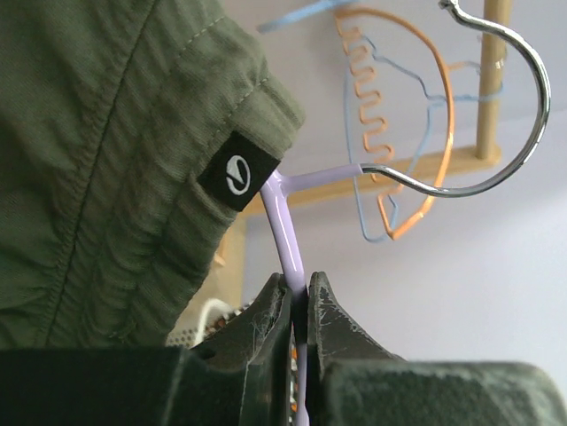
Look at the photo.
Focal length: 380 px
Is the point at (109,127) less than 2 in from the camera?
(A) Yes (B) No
(B) No
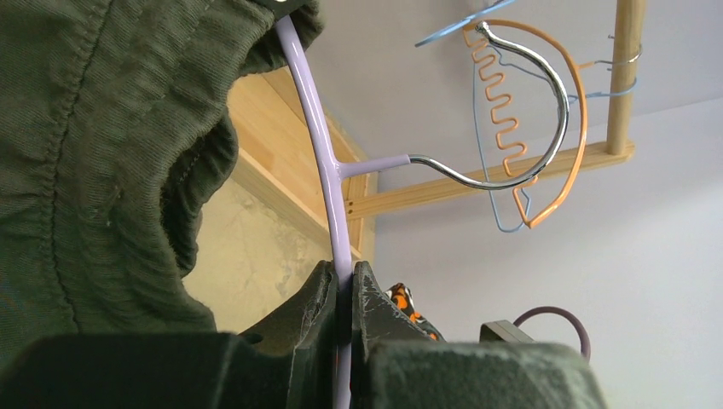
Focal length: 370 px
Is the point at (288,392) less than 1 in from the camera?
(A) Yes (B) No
(B) No
